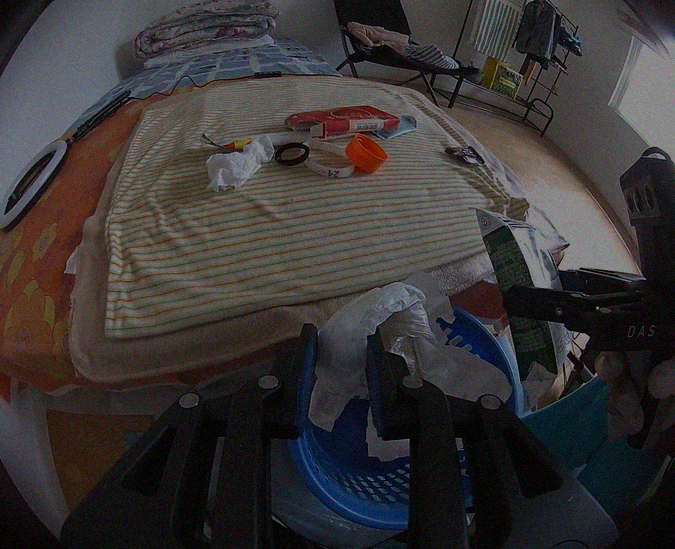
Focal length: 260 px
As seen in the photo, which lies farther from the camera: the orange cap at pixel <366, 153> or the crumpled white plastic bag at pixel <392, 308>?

the orange cap

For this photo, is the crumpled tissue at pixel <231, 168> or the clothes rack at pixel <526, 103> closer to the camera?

the crumpled tissue

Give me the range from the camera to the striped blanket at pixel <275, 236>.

about 219 millimetres

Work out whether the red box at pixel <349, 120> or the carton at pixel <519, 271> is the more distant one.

the red box

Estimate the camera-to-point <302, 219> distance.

about 233 millimetres

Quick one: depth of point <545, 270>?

about 130 millimetres

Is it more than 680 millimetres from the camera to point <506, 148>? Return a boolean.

true

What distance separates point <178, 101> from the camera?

about 357 millimetres

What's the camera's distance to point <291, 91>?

about 400 millimetres

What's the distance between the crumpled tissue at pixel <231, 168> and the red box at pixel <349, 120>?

about 158 millimetres

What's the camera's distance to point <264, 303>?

about 178 millimetres

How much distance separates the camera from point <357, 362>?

about 104 millimetres

